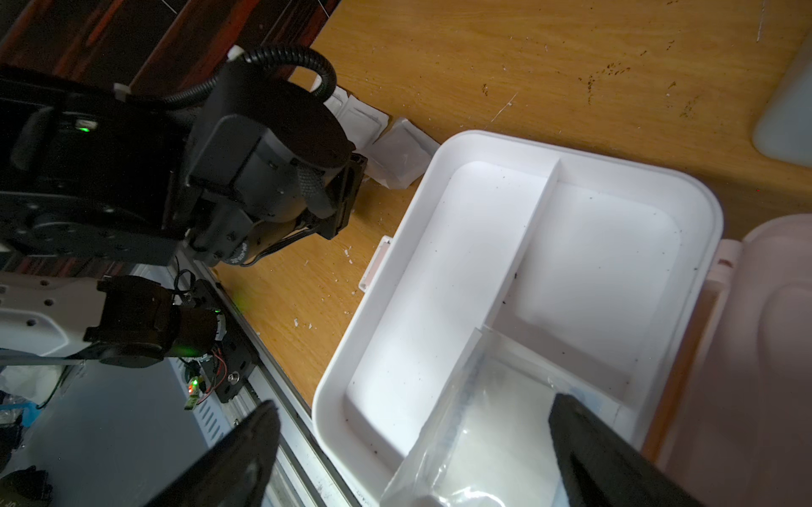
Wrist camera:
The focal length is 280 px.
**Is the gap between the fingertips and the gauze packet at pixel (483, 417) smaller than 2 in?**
No.

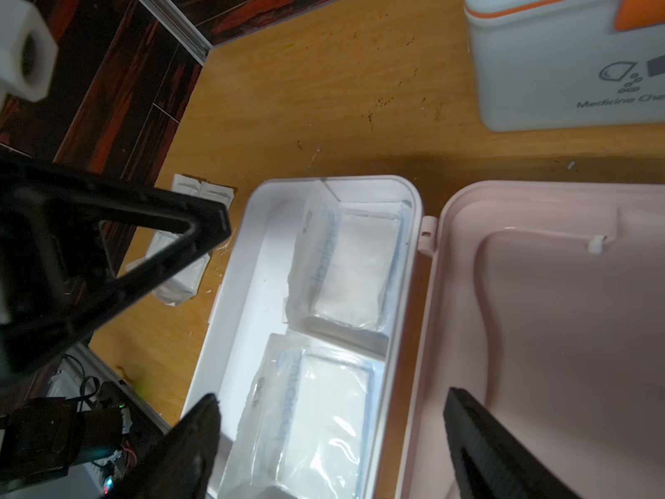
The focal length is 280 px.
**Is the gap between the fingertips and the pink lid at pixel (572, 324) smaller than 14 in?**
Yes.

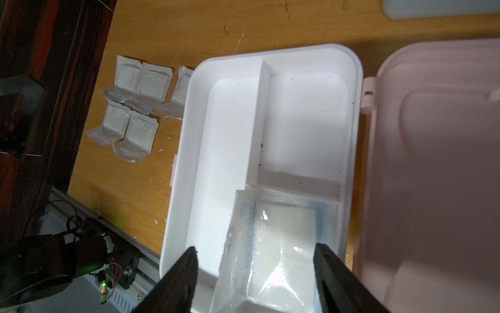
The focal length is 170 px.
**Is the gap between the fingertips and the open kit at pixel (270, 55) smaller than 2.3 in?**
No.

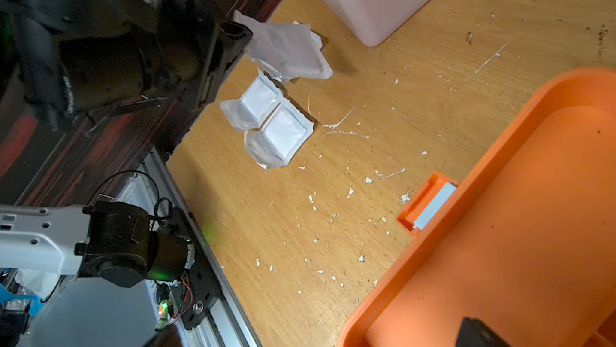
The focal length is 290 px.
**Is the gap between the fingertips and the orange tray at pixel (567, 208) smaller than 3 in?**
No.

